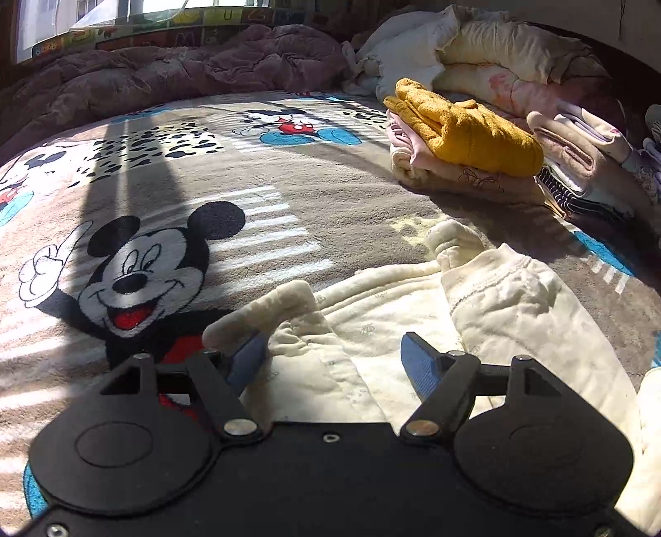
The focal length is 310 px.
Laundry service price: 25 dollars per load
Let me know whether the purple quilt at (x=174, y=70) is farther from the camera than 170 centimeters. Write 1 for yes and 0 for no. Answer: 0
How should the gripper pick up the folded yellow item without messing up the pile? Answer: Grip it gently through its folded layers and lift it straight up so it stays folded and the pile below isn't dragged.
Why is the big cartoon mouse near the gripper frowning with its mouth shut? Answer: It isn't frowning; the mouse is smiling with its mouth open.
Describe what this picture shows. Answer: A black two-jawed gripper is over a cream-coloured garment on a sunlit bed with a cartoon mouse blanket, with folded clothes and rumpled bedding behind it.
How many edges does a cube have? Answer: 12 edges
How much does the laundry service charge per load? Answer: 25 dollars
